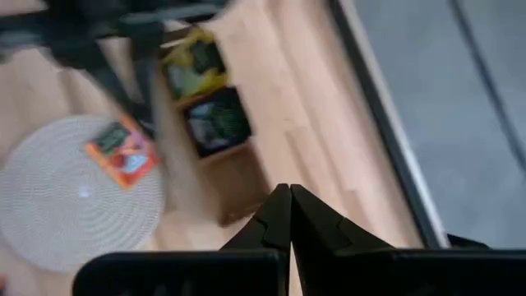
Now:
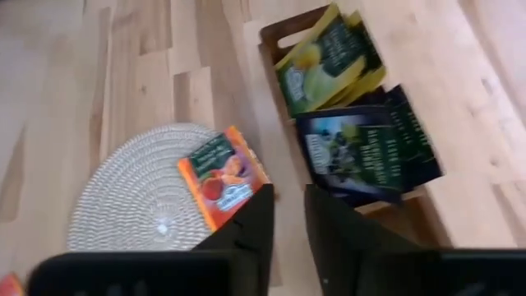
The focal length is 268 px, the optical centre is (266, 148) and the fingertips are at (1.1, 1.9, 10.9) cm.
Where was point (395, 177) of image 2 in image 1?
[235, 128]
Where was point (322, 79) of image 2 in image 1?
[194, 76]
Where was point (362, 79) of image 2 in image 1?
[216, 78]
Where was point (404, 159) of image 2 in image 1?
[238, 119]
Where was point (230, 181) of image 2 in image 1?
[130, 153]
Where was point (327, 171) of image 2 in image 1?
[204, 140]
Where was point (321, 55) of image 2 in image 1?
[192, 60]
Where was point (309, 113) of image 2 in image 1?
[189, 103]
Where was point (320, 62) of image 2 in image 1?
[191, 65]
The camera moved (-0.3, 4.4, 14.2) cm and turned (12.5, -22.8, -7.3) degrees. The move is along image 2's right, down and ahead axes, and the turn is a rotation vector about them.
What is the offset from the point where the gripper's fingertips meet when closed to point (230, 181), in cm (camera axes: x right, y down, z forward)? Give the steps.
In image 1: (130, 153)
Lens distortion: small
Without the rotation = (130, 153) rotated by (-12.5, 22.8, 7.3) degrees = (242, 200)
Shift in y = 200 - 181 = 19 px
Pixels from centre = 200 - 148 = 52 px
Depth = (focal length × move down - pixels from centre × move ahead) / shift = (268 × 4.4 - 52 × 14.2) / 19 = (1179.2 - 738.4) / 19 = 440.8 / 19 = 23.2 cm
Right of the camera = (x - centre x) × depth / focal length = (230 - 266) × 23.2 / 268 = -3.1 cm
Down from the camera = (y - centre y) × depth / focal length = (181 - 148) × 23.2 / 268 = 2.9 cm
Offset = (right, down, depth) - fingertips = (-3.1, 2.9, 23.2) - (1.1, 1.9, 10.9) = (-4.2, 1.0, 12.3) cm
Between the fingers? no
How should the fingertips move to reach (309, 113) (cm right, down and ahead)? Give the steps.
In image 1: (189, 103)
Lens distortion: small
Without the rotation = (189, 103) rotated by (-12.5, 22.8, 7.3) degrees = (301, 161)
Shift in y = 161 - 113 = 48 px
Pixels from centre = 161 - 148 = 13 px
Depth = (focal length × move down - pixels from centre × move ahead) / shift = (268 × 4.4 - 13 × 14.2) / 48 = (1179.2 - 184.6) / 48 = 994.6 / 48 = 20.7 cm
Right of the camera = (x - centre x) × depth / focal length = (309 - 266) × 20.7 / 268 = 3.3 cm
Down from the camera = (y - centre y) × depth / focal length = (113 - 148) × 20.7 / 268 = -2.7 cm
Offset = (right, down, depth) - fingertips = (3.3, -2.7, 20.7) - (1.1, 1.9, 10.9) = (2.2, -4.6, 9.8) cm
Between the fingers? no
